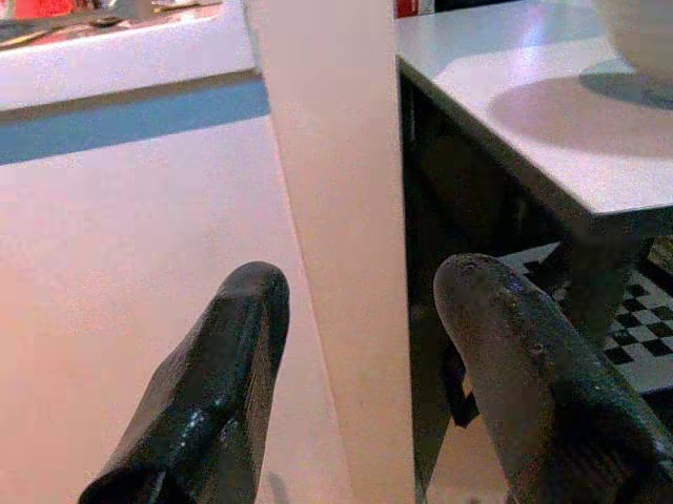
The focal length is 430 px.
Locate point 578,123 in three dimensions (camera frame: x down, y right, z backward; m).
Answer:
(-0.084, 0.165, -0.280)

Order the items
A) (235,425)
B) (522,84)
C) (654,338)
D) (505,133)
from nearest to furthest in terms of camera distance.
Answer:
1. (235,425)
2. (505,133)
3. (522,84)
4. (654,338)

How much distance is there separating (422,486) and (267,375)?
0.83m

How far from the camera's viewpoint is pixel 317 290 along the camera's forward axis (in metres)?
0.42

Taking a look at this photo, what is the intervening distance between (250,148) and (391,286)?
0.628ft

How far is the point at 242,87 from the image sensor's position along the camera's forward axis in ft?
1.01

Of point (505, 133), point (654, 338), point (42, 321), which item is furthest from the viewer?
point (654, 338)

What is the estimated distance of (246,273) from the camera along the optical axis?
0.302ft

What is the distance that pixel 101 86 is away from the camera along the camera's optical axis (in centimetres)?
29.4

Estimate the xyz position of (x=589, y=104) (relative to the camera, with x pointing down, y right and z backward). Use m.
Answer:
(-0.106, 0.188, -0.307)

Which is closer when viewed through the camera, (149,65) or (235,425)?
(235,425)

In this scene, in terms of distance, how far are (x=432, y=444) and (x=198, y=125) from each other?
0.76 meters

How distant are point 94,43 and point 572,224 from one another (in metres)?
0.31

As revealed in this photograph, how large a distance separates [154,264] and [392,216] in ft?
0.74

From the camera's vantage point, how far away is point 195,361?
66mm

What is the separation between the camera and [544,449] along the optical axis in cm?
6.3

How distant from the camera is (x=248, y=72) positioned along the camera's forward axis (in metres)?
0.30

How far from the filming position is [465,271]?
0.09 m

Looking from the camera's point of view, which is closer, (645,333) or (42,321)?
(42,321)

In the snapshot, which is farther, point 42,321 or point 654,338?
point 654,338

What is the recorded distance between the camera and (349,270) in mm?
411

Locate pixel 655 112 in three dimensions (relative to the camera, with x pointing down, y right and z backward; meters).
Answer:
(-0.092, 0.216, -0.281)

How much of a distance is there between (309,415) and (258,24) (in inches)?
17.83
